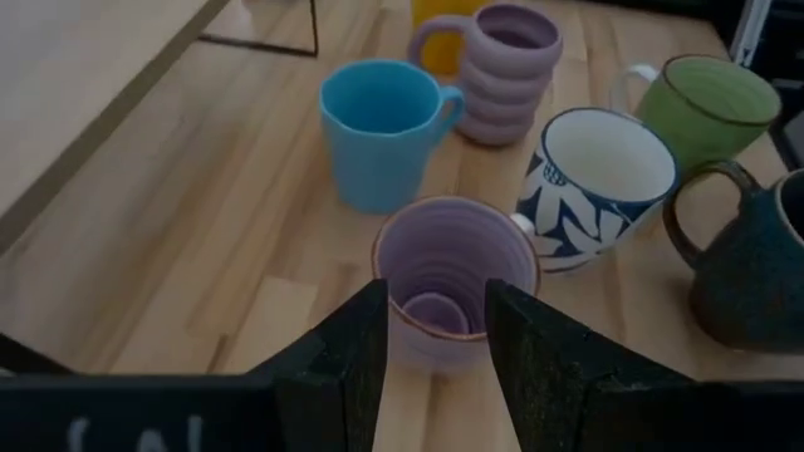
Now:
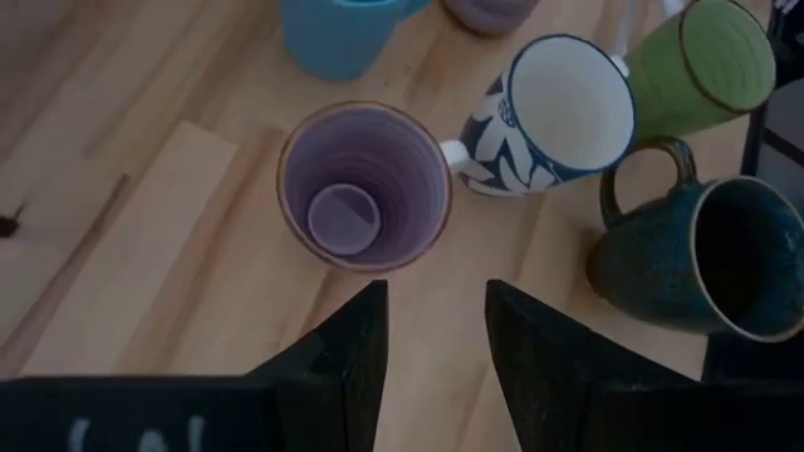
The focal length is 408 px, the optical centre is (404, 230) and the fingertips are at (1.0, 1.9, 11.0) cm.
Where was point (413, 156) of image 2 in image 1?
[486, 236]
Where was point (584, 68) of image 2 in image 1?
[603, 128]
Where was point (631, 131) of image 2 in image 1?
[672, 161]
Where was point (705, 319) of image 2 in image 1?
out of view
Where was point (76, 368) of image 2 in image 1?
out of view
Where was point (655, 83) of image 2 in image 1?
[671, 131]
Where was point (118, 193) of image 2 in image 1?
[220, 352]
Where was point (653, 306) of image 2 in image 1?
[793, 327]
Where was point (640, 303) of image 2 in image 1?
[775, 331]
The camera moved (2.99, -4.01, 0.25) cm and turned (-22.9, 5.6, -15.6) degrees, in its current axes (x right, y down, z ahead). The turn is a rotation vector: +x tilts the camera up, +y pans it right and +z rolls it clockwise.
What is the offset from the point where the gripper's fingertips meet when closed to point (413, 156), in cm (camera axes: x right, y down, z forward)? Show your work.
Same point in image 1: (486, 236)
Lens distortion: small
Corrected for the turn = (486, 236) rotated by (22.9, -5.6, 15.6) degrees = (467, 86)
Shift in y = 86 - 156 = -70 px
Pixels from centre = 86 - 230 = -144 px
Depth = (focal length * move down - pixels from centre * move ahead) / shift = (408 * (-4.01) - (-144) * 0.25) / (-70) = (-1636.08 - (-36)) / (-70) = -1600.08 / (-70) = 22.9 cm
Right of the camera = (x - centre x) * depth / focal length = (413 - 404) * 22.9 / 408 = 0.5 cm
Down from the camera = (y - centre y) * depth / focal length = (156 - 230) * 22.9 / 408 = -4.2 cm
From the fingertips = (right, down, depth) - fingertips = (0.5, -4.2, 22.9) - (1.0, 1.9, 11.0) = (-0.5, -6.1, 11.9) cm
Would closing now pinch that exact spot? no
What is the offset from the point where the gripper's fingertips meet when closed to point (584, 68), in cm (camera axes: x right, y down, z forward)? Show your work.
Same point in image 1: (603, 128)
Lens distortion: small
Corrected for the turn = (603, 128) rotated by (22.9, -5.6, 15.6) degrees = (630, 2)
Shift in y = 2 - 68 = -66 px
Pixels from centre = 2 - 230 = -228 px
Depth = (focal length * move down - pixels from centre * move ahead) / shift = (408 * (-4.01) - (-228) * 0.25) / (-66) = (-1636.08 - (-57)) / (-66) = -1579.08 / (-66) = 23.9 cm
Right of the camera = (x - centre x) * depth / focal length = (584 - 404) * 23.9 / 408 = 10.5 cm
Down from the camera = (y - centre y) * depth / focal length = (68 - 230) * 23.9 / 408 = -9.5 cm
From the fingertips = (right, down, depth) - fingertips = (10.5, -9.5, 23.9) - (1.0, 1.9, 11.0) = (9.5, -11.4, 12.9) cm
Would closing now pinch that exact spot? no
